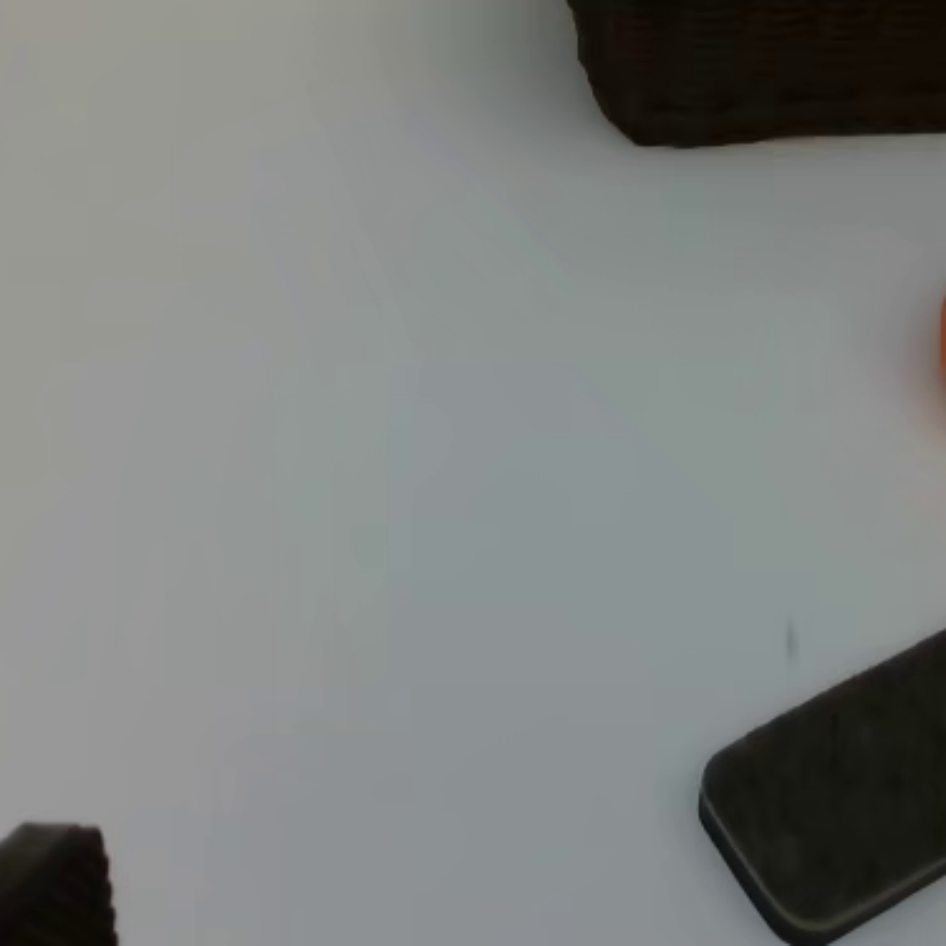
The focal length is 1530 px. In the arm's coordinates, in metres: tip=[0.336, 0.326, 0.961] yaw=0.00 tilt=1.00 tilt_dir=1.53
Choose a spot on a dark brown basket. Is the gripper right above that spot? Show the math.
Dark brown basket: at (742, 6)
Where the gripper would land: below the picture
Error right in the picture: about 0.058 m
Error up in the picture: about 0.338 m
Picture right, in the arm's axes = (cos(yaw), sin(yaw)) = (cos(0.00), sin(0.00)) = (1.000, 0.000)
Picture up, in the arm's axes = (-sin(yaw), cos(yaw)) = (0.000, 1.000)
Move = error right * picture right + error up * picture up = 0.058 * (1.000, 0.000) + 0.338 * (0.000, 1.000) = (0.058, 0.338) m
New position = tip + move = (0.336, 0.326) + (0.058, 0.338) = (0.394, 0.664) m
Distance to move = sqrt(0.058^2 + 0.338^2) = 0.343 m
Lined up (within 0.02 m)? 0.343 >= 0.02, so no
